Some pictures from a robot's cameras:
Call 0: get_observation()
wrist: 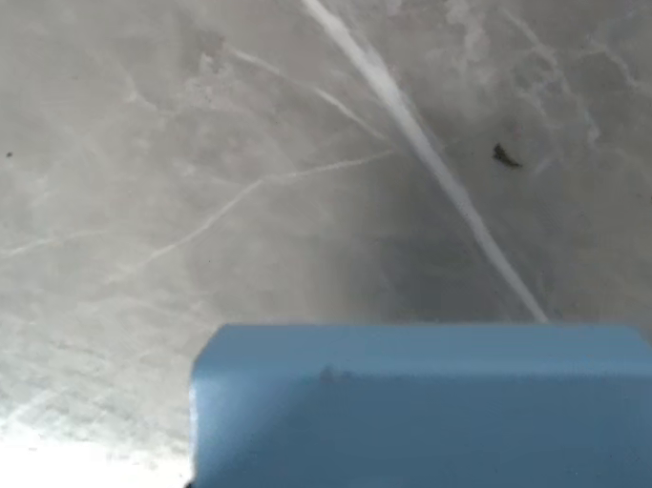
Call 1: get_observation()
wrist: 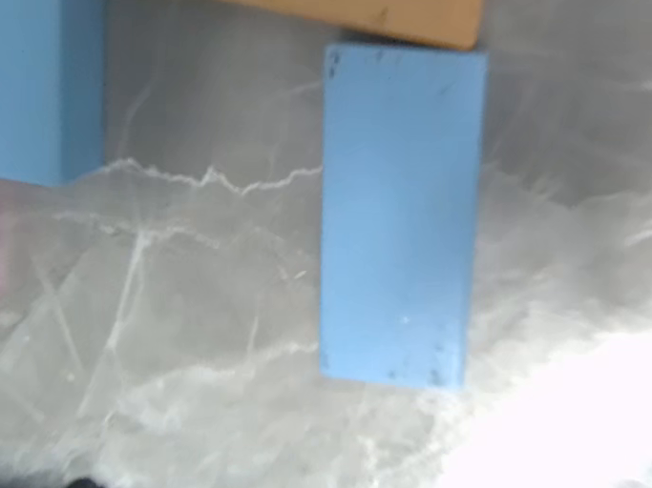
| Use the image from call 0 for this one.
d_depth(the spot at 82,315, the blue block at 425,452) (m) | 0.052 |
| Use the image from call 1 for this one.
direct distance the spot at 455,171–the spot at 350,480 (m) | 0.078 |
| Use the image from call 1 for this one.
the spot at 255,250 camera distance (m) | 0.142 |
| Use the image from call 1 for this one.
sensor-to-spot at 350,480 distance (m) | 0.156 |
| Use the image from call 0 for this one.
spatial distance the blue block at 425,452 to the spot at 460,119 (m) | 0.063 |
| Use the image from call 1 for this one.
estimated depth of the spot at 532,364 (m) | 0.137 |
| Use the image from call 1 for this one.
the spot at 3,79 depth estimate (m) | 0.126 |
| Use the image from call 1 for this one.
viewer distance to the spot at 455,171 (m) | 0.112 |
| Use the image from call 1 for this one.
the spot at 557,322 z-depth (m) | 0.132 |
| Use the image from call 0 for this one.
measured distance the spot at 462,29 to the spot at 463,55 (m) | 0.005 |
